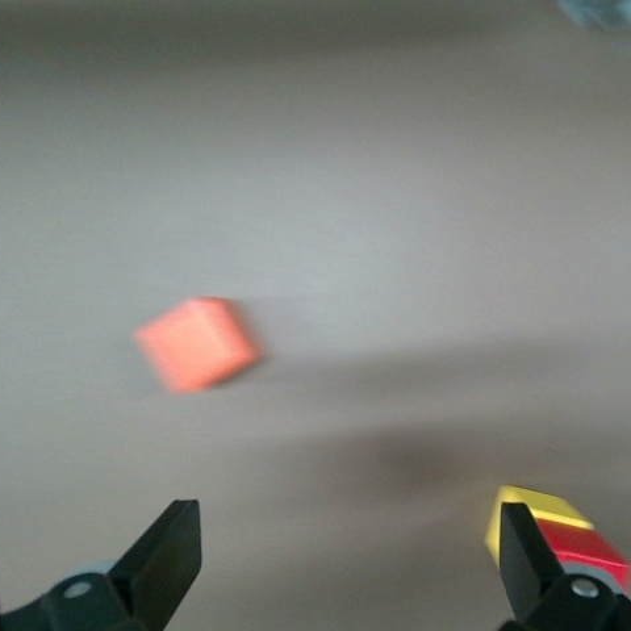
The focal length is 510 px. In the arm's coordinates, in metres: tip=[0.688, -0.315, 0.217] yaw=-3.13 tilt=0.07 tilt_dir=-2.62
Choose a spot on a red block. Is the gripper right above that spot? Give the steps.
Red block: pixel (573, 544)
Spot straight below the gripper: (354, 386)
Error right in the image ≈ 0.137 m
Error up in the image ≈ -0.092 m
Image right, in the arm's axes = (cos(yaw), sin(yaw)) = (cos(-3.13), sin(-3.13)) = (-1.000, -0.012)
Image up, in the arm's axes = (-sin(yaw), cos(yaw)) = (0.012, -1.000)
Move = error right × image right + error up × image up = 0.137 × (-1.000, -0.012) + (-0.092) × (0.012, -1.000) = (-0.138, 0.090) m
New position = tip + move = (0.688, -0.315) + (-0.138, 0.090) = (0.550, -0.225) m
Length of the move = √((-0.138)² + 0.090²) = 0.165 m
Lined up (within 0.02 m)? 0.165 ≥ 0.02, so no
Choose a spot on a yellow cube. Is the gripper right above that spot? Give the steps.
Yellow cube: pixel (547, 506)
Spot straight below the gripper: (354, 386)
Error right in the image ≈ 0.138 m
Error up in the image ≈ -0.088 m
Image right, in the arm's axes = (cos(yaw), sin(yaw)) = (cos(-3.13), sin(-3.13)) = (-1.000, -0.012)
Image up, in the arm's axes = (-sin(yaw), cos(yaw)) = (0.012, -1.000)
Move = error right × image right + error up × image up = 0.138 × (-1.000, -0.012) + (-0.088) × (0.012, -1.000) = (-0.139, 0.086) m
New position = tip + move = (0.688, -0.315) + (-0.139, 0.086) = (0.549, -0.229) m
Length of the move = √((-0.139)² + 0.086²) = 0.163 m
Lined up (within 0.02 m)? 0.163 ≥ 0.02, so no
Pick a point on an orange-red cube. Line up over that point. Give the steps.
Orange-red cube: pixel (200, 342)
Spot straight below the gripper: (354, 386)
Error right in the image ≈ -0.101 m
Error up in the image ≈ 0.040 m
Image right, in the arm's axes = (cos(yaw), sin(yaw)) = (cos(-3.13), sin(-3.13)) = (-1.000, -0.012)
Image up, in the arm's axes = (-sin(yaw), cos(yaw)) = (0.012, -1.000)
Move = error right × image right + error up × image up = -0.101 × (-1.000, -0.012) + 0.040 × (0.012, -1.000) = (0.101, -0.039) m
New position = tip + move = (0.688, -0.315) + (0.101, -0.039) = (0.789, -0.354) m
Length of the move = √(0.101² + (-0.039)²) = 0.108 m
Lined up already (within 0.02 m)? 0.108 ≥ 0.02, so no
